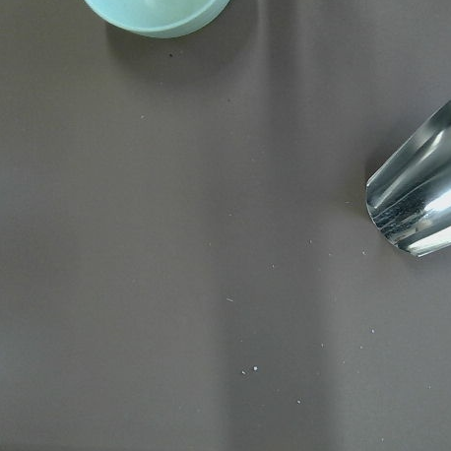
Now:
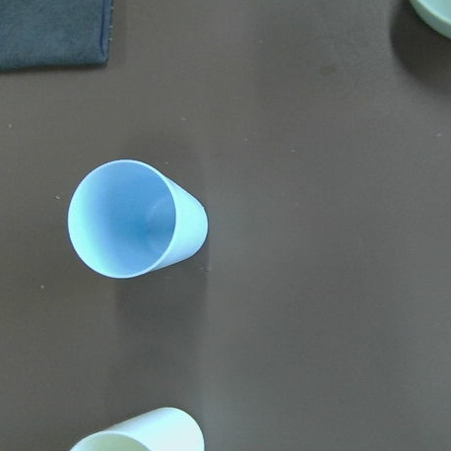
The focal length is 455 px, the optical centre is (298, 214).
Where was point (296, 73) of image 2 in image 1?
[28, 59]
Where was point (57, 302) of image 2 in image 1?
out of view
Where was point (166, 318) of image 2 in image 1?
out of view
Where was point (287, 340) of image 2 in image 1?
[19, 295]
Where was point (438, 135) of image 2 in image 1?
[142, 118]
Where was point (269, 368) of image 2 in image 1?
[5, 319]
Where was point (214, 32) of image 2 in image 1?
out of view
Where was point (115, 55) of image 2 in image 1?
out of view
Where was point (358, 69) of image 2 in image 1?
[79, 56]
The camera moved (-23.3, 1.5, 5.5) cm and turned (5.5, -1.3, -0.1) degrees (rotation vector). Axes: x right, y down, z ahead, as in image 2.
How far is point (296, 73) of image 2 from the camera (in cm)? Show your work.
Same point in image 1: (28, 59)
Lens distortion: small
Corrected for the turn = (28, 59) rotated by (-5.5, 1.3, 0.1) degrees = (49, 108)
Parallax in x = 49 − 296 = -247 px
Pixels from centre = 49 − 298 = -249 px
Depth = (focal length × move right − pixels from centre × move ahead) ÷ parallax = (455 × (-23.3) − (-249) × 5.5) ÷ (-247) = (-10601.5 − (-1369.5)) ÷ (-247) = -9232 ÷ (-247) = 37.4 cm
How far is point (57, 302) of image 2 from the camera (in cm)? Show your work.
Same point in image 1: out of view, so can't triangulate
Estimated depth ≈ 38.5 cm
